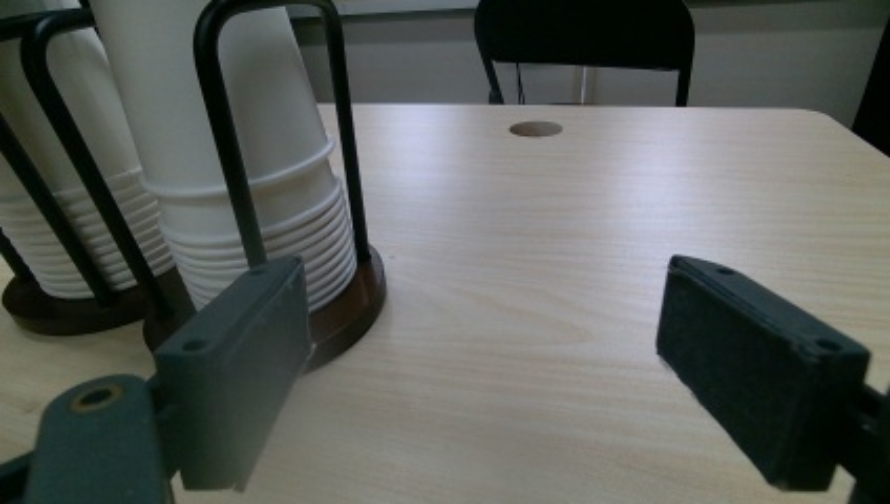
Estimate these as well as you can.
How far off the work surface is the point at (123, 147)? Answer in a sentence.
It's 7.5 cm up.
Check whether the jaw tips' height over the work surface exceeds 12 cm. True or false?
false
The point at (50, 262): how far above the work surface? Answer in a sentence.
It's 3.3 cm up.
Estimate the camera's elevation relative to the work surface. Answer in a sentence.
It's 13.3 cm up.
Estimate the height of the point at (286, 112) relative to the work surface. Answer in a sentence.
Its height is 9.3 cm.
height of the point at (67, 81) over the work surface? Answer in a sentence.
It's 10.5 cm up.
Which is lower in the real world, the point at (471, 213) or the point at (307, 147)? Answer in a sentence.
The point at (471, 213) is lower.
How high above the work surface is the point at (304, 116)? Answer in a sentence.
Its height is 9.0 cm.
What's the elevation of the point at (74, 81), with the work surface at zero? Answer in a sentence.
It's 10.5 cm up.
